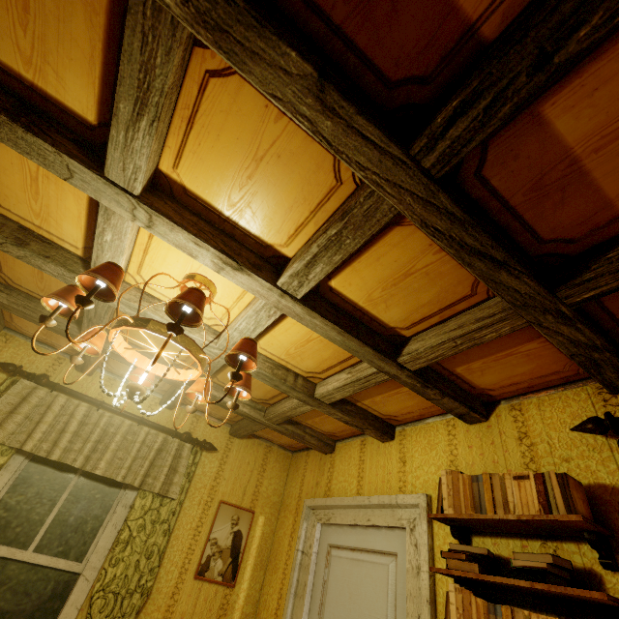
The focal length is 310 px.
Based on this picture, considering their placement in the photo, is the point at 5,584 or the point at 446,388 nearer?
the point at 446,388

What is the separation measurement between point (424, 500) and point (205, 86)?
103 inches

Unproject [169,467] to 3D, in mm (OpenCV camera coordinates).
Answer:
(-1350, 1528, 2990)

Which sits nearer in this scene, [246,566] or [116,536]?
[116,536]

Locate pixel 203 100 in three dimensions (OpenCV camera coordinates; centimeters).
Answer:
(-37, -74, 109)

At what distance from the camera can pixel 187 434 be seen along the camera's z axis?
3.18 m

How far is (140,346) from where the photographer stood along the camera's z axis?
2637 mm

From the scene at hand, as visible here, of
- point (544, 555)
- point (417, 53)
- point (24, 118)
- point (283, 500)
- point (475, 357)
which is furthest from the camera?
point (283, 500)

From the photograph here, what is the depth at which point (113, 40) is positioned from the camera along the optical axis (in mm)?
1013

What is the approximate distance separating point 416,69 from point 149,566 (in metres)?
3.75

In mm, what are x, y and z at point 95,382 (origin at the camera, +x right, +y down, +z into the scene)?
(-2148, 732, 3104)

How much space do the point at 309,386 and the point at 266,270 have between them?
121cm

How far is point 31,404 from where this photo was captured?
8.63ft

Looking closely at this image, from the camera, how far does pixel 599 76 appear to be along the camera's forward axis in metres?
0.85

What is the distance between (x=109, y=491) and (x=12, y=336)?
5.63ft

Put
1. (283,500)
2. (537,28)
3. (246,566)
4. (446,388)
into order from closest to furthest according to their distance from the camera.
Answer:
(537,28) → (446,388) → (246,566) → (283,500)

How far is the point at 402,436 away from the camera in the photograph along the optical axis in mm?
2652

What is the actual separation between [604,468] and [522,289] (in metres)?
1.08

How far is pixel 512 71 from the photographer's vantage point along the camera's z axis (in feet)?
2.59

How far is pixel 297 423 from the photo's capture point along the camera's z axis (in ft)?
10.5

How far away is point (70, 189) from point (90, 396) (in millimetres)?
2306

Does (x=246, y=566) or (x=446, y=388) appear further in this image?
(x=246, y=566)

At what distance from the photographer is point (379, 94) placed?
0.98 meters
